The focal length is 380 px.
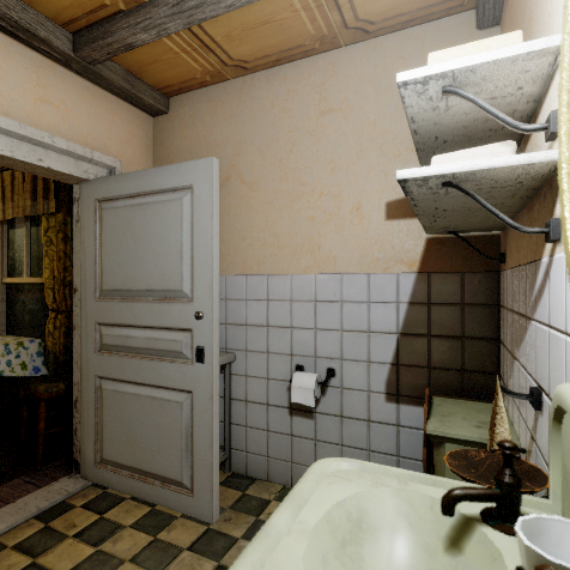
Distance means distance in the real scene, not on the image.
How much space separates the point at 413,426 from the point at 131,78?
119 inches

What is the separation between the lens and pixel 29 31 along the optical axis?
2.01 metres

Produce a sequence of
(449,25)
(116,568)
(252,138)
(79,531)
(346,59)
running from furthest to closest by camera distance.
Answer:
(252,138) → (346,59) → (449,25) → (79,531) → (116,568)

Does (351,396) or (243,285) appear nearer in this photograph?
(351,396)

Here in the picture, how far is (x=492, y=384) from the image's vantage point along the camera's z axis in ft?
7.23

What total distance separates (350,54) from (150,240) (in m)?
1.74

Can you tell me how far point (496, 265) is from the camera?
220 cm

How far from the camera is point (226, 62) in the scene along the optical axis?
2620 millimetres

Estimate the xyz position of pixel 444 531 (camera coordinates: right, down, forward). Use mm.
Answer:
(320, 501, 813)

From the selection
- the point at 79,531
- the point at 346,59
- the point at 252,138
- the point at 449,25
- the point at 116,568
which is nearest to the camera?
the point at 116,568

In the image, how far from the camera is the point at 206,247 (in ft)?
7.12

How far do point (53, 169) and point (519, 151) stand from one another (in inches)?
97.4

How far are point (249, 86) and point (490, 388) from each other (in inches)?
98.5

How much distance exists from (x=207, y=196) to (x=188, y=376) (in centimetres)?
106

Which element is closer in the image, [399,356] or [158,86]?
[399,356]

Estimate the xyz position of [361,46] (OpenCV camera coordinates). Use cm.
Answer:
(47, -151, 247)

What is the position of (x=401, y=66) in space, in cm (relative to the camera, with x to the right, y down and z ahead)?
(69, -132, 238)

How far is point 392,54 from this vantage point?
2.40m

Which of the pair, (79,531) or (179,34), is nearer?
(79,531)

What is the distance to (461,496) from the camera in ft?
2.50

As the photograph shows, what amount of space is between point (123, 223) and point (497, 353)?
2.34 meters

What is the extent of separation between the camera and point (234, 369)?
2828 millimetres

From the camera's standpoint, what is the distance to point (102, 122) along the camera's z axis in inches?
104
